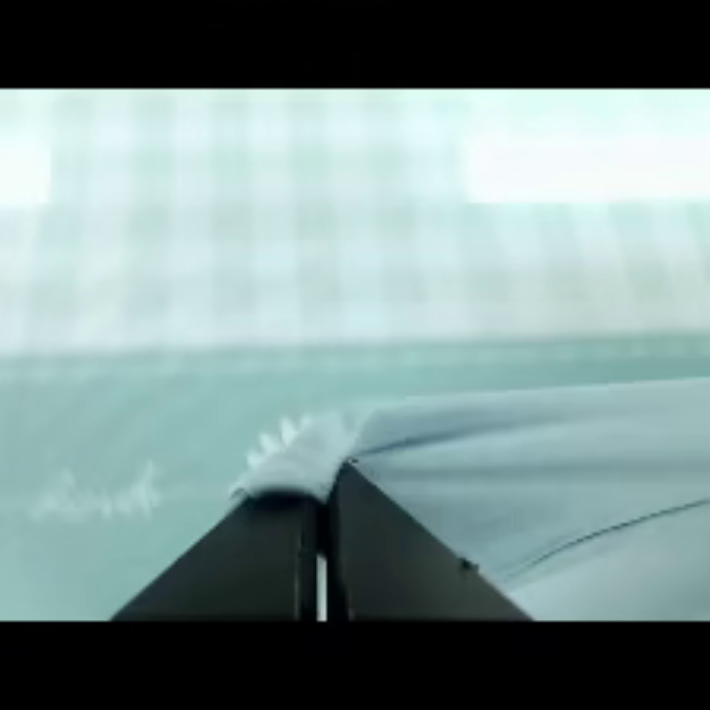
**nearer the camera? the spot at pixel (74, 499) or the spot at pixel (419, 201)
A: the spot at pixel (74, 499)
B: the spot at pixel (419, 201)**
A

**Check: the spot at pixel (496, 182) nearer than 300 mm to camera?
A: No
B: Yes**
A

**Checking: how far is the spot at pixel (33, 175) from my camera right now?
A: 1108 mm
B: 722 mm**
B

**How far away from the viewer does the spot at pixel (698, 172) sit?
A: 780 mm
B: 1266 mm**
A

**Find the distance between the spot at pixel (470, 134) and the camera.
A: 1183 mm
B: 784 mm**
B

